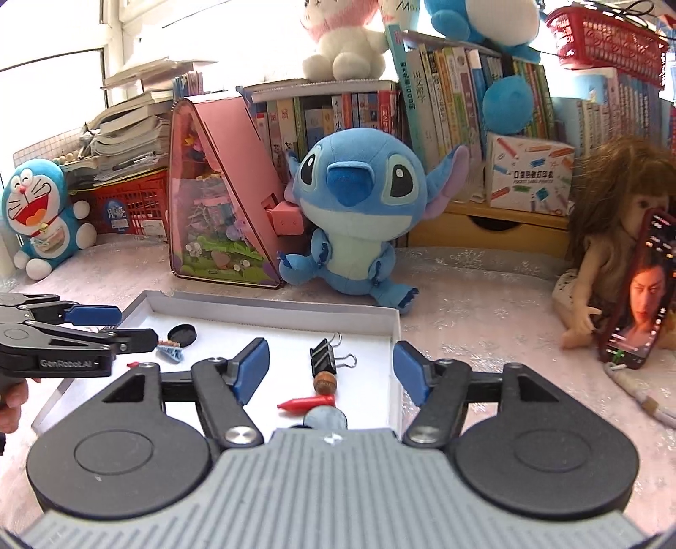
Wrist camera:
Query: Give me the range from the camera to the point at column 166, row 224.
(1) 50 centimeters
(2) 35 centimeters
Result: (1)
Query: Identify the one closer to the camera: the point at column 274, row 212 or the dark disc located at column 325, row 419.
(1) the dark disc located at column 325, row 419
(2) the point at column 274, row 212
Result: (1)
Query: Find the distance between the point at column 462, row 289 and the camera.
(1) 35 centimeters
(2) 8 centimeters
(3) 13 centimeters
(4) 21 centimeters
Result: (1)
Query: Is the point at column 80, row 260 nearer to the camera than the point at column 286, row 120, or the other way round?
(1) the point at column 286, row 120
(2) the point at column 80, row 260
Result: (1)
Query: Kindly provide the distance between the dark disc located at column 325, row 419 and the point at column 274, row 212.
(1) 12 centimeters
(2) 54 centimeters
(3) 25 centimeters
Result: (3)
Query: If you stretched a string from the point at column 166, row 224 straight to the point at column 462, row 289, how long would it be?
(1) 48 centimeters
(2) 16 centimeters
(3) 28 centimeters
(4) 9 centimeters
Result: (1)
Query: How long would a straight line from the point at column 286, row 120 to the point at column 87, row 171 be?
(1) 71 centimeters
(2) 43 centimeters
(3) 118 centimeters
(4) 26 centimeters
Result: (2)
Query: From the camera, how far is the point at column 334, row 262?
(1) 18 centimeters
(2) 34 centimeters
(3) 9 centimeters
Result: (2)
